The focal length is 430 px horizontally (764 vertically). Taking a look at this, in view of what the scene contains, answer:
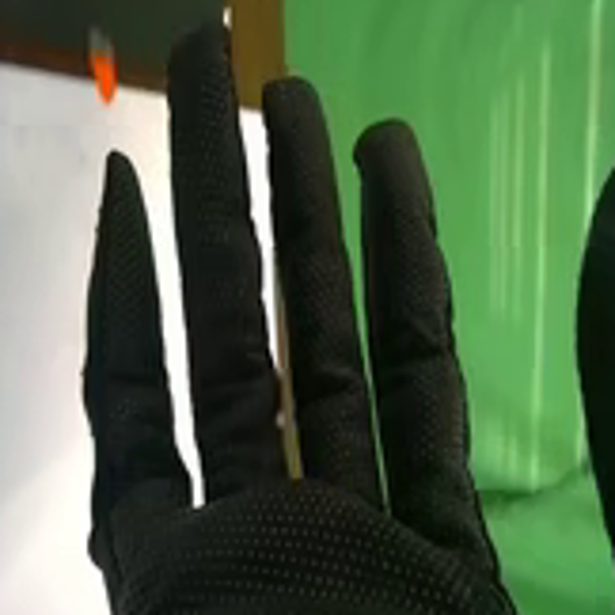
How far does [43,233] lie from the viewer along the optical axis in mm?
173

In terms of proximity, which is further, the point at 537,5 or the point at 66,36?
the point at 537,5

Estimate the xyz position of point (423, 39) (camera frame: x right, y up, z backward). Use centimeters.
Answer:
(30.9, 40.4, -115.3)

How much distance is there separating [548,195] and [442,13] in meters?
0.381

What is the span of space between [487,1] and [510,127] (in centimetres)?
18.8

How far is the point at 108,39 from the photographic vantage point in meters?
0.205

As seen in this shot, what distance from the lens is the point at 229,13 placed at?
0.322 meters

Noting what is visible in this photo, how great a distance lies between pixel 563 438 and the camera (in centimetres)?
117.2

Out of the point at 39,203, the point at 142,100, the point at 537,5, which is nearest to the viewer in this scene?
the point at 39,203

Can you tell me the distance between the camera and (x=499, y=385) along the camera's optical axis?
1.203 meters

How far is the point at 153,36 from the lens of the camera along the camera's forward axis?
0.238 m

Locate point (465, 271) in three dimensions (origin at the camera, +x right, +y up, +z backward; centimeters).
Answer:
(43.5, 5.6, -119.6)

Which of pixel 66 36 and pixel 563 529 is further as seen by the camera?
pixel 563 529

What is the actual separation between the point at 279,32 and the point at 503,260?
3.058 feet

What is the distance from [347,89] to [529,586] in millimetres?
971

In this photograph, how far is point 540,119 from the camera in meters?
1.093

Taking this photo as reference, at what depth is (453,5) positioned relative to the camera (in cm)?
111.6

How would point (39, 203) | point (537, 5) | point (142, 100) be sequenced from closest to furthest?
point (39, 203) → point (142, 100) → point (537, 5)

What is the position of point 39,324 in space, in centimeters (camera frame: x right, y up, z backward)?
(-10.9, -0.4, -17.1)

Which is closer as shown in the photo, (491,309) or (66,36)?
(66,36)

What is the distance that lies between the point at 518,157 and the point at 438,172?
19.8 cm

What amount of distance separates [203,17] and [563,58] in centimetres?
106.7

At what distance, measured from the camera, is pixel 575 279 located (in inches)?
44.11
